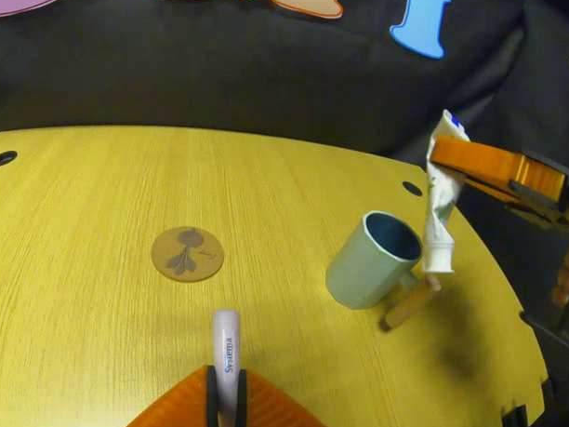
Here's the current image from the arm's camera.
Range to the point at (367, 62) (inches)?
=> ~21.8 inches.
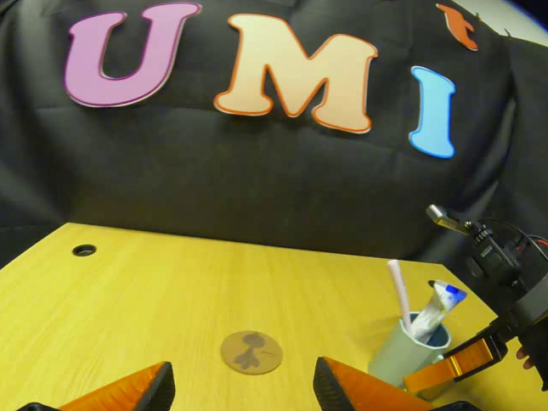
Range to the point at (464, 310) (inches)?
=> ~20.1 inches.
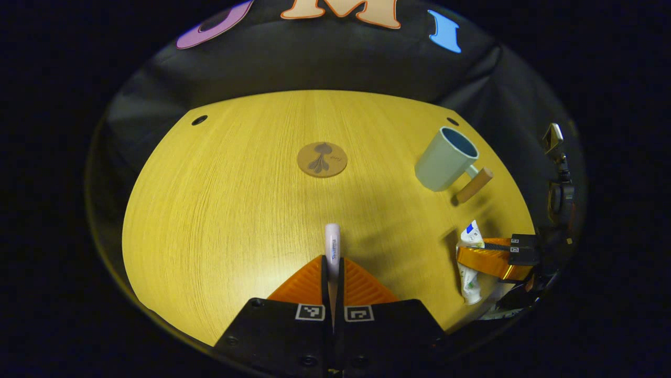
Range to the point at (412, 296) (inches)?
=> ~6.6 inches.
